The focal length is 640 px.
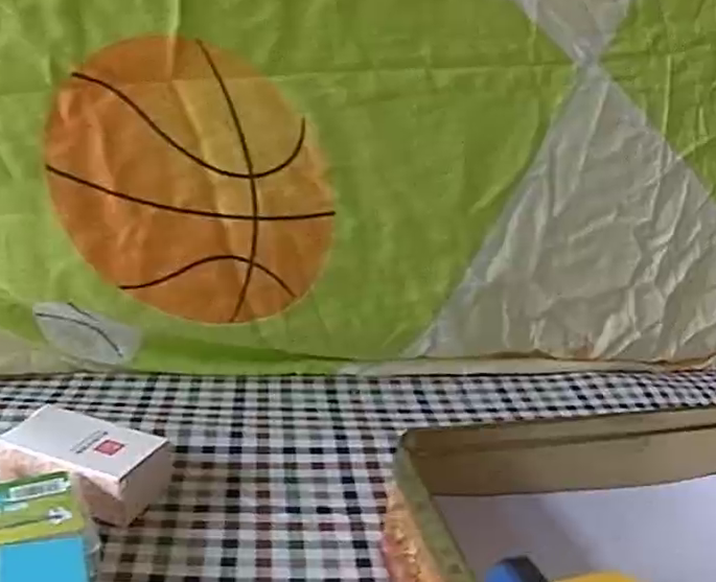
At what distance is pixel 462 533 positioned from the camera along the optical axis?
25.5 cm

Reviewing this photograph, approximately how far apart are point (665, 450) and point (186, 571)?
24.6cm

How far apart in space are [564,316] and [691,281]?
0.12 metres

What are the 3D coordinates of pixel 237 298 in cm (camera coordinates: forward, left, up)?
(35.4, 6.7, -0.4)

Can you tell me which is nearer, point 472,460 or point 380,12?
point 472,460

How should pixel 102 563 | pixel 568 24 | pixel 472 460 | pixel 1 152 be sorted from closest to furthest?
pixel 102 563 → pixel 472 460 → pixel 1 152 → pixel 568 24

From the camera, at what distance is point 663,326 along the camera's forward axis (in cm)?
44.2

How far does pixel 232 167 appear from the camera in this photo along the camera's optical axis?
1.084 ft

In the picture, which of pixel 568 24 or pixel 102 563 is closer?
pixel 102 563

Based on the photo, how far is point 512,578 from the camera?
101 mm

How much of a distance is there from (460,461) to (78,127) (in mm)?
247

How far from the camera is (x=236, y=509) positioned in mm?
274

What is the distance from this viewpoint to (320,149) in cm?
34.1

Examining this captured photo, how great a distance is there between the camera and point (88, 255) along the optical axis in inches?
12.62

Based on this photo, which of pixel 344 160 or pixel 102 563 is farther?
pixel 344 160

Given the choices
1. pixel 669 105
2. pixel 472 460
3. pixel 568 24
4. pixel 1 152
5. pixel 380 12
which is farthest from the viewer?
pixel 669 105

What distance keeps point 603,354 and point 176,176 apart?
1.032 feet

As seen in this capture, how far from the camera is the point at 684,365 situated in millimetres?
466

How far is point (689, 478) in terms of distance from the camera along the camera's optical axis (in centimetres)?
31.4

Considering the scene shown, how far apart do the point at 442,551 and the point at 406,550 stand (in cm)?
3.8

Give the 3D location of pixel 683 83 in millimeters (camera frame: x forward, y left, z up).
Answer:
(394, -234, 149)

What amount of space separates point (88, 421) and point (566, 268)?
30.4 centimetres

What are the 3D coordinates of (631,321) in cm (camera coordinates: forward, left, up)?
(43.3, -19.9, -1.6)
